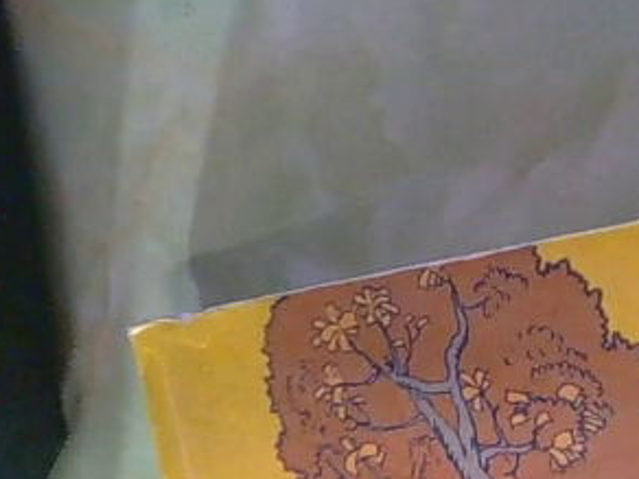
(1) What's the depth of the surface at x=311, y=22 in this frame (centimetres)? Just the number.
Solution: 14.2
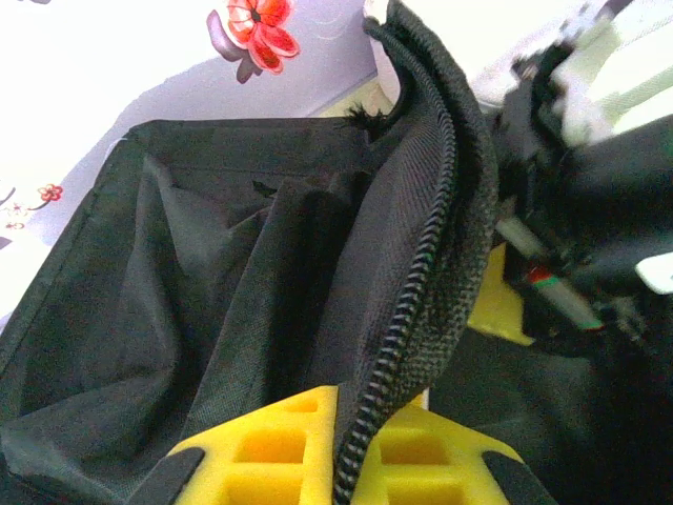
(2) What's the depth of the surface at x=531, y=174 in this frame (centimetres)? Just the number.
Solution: 12.9
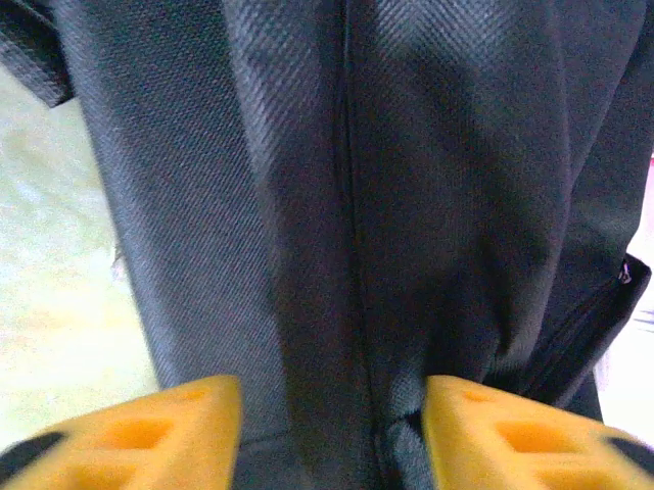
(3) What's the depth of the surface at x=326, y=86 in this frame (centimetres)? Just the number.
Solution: 7.4
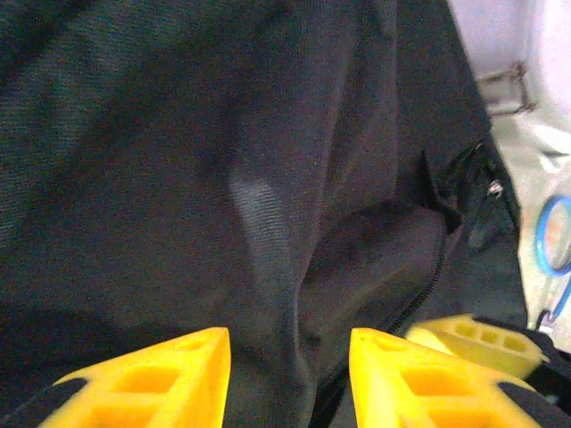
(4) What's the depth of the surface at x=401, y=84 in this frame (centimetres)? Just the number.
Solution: 22.1
